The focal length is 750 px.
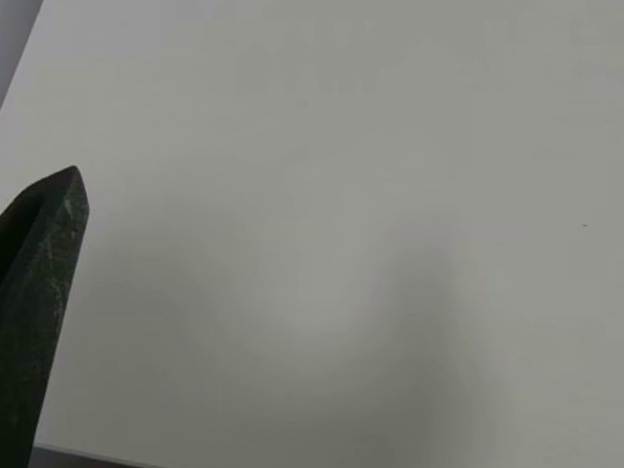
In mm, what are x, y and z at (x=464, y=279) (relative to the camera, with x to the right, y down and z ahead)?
(47, 14, 229)

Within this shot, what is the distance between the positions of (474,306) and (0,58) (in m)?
0.228

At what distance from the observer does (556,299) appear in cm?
22.0

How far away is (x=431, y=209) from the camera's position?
0.790ft

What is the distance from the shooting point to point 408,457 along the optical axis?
0.700 feet

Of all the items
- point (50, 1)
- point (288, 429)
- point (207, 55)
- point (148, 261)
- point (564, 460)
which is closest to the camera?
point (564, 460)

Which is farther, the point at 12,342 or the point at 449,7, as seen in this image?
the point at 449,7

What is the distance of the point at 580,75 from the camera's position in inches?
9.72

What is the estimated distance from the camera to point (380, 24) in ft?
0.901

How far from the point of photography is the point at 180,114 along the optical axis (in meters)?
0.280

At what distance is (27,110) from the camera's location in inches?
11.76

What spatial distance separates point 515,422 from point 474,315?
0.033 m

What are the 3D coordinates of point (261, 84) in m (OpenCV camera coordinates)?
(-0.019, -0.056, 0.277)

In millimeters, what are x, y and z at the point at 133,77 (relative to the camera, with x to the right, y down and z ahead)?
(-70, -62, 292)

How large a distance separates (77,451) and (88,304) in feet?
0.160

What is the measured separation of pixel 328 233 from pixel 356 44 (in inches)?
2.99

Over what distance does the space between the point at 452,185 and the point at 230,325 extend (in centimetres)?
8.5

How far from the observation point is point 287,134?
265 mm

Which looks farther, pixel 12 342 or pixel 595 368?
pixel 595 368

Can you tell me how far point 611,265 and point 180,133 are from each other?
15.6cm

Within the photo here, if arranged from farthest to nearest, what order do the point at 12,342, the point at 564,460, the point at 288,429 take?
the point at 288,429, the point at 564,460, the point at 12,342

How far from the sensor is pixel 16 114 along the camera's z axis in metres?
0.300

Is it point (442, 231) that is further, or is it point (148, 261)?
point (148, 261)
